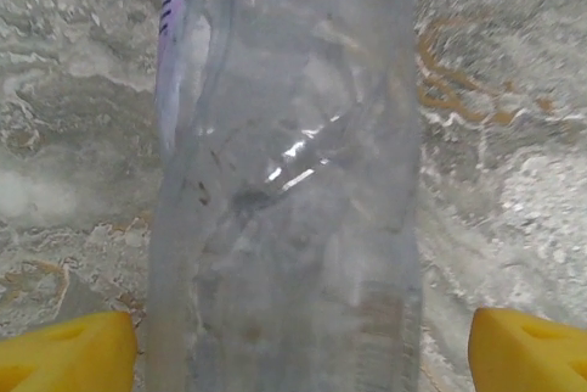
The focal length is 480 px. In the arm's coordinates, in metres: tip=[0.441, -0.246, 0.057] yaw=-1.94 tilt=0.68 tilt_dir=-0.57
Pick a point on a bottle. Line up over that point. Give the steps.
Bottle: pixel (283, 297)
Going straight down, the gripper lands at: (279, 318)
Gap right in the image ≈ 0.001 m
Gap up in the image ≈ 0.006 m
Image right, in the arm's axes = (cos(yaw), sin(yaw)) = (cos(-1.94), sin(-1.94)) = (-0.361, -0.933)
Image up, in the arm's axes = (-sin(yaw), cos(yaw)) = (0.933, -0.361)
Move = gap right × image right + gap up × image up = 0.001 × (-0.361, -0.933) + 0.006 × (0.933, -0.361) = (0.005, -0.003) m
Target = tip + move = (0.441, -0.246) + (0.005, -0.003) = (0.446, -0.249) m
Distance to move = √(0.005² + (-0.003)²) = 0.006 m
Lined up before the move (within 0.02 m)? 0.006 < 0.02, so yes
